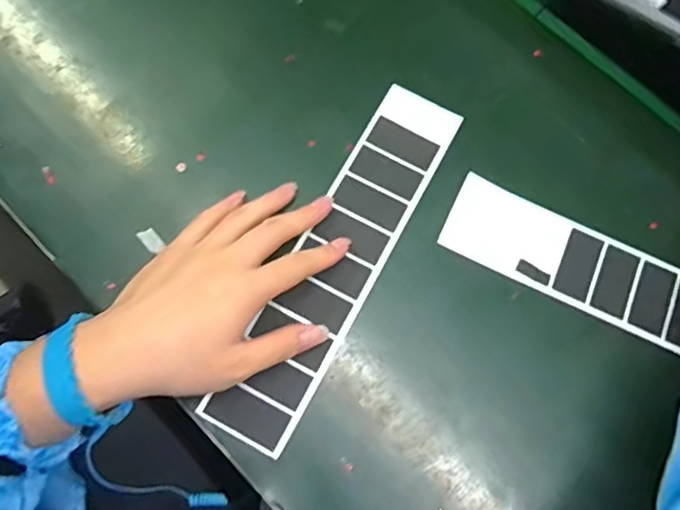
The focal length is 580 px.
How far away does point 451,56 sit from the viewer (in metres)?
0.451

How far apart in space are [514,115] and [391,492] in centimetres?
27.9

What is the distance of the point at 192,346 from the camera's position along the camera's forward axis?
1.052 feet

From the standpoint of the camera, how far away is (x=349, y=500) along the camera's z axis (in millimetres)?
344

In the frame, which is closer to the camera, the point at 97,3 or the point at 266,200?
the point at 266,200

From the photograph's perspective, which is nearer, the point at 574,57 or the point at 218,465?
the point at 574,57

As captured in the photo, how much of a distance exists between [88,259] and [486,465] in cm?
28.5

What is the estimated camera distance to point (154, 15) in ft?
1.461

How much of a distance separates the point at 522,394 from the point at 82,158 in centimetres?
33.4

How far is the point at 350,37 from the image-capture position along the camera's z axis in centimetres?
44.8

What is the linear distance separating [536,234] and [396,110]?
5.29 inches

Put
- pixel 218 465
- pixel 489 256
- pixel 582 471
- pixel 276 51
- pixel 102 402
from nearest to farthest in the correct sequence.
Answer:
pixel 102 402, pixel 582 471, pixel 489 256, pixel 276 51, pixel 218 465

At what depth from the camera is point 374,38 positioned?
1.469 feet

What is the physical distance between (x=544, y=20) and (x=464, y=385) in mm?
313

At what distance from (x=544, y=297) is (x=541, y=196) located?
7.6cm

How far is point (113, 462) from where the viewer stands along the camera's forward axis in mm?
469

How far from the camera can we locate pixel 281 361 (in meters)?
0.362

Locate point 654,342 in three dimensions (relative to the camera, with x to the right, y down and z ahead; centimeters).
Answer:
(21.0, 5.8, 38.7)

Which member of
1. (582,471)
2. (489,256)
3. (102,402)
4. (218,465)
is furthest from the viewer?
(218,465)

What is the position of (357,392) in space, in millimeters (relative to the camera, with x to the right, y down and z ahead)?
(11, 86, 364)

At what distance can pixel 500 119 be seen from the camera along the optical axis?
0.431m

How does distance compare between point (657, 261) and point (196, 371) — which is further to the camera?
point (657, 261)

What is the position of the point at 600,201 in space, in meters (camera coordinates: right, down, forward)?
(0.189, -0.038, 0.421)
